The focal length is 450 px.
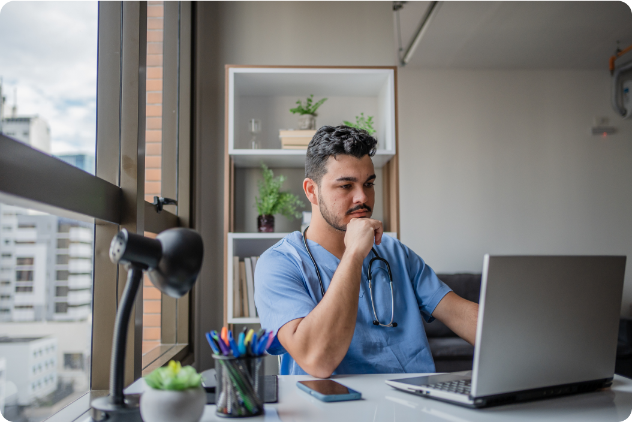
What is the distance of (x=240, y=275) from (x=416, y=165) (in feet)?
5.46

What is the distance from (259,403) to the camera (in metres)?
0.81

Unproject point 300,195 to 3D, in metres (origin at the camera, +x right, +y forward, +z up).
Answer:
(-0.10, 2.86, 0.10)

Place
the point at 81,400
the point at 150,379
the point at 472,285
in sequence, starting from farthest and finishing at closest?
1. the point at 472,285
2. the point at 81,400
3. the point at 150,379

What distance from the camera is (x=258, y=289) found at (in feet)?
4.44

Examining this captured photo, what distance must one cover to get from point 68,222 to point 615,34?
3568 mm

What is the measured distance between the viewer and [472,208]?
3385 mm

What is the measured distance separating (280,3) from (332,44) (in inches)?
17.2

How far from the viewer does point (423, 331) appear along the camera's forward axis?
1416mm

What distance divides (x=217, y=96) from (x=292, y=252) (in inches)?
70.3

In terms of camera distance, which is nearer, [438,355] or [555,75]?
[438,355]

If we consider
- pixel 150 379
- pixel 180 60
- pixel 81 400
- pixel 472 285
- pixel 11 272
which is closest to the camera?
pixel 150 379

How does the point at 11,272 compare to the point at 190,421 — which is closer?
the point at 190,421

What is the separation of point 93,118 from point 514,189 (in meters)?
2.98

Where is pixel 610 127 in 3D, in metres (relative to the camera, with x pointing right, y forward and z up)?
(2.29, 3.49, 0.64)

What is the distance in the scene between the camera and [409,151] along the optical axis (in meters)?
3.41

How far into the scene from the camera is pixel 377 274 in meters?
1.49

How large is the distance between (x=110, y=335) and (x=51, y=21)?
927 mm

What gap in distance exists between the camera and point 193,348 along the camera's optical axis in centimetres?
262

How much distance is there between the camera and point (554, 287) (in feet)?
2.72

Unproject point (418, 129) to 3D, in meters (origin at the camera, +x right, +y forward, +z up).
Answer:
(0.77, 3.41, 0.62)

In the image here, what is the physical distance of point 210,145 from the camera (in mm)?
2896

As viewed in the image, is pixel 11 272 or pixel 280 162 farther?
pixel 280 162
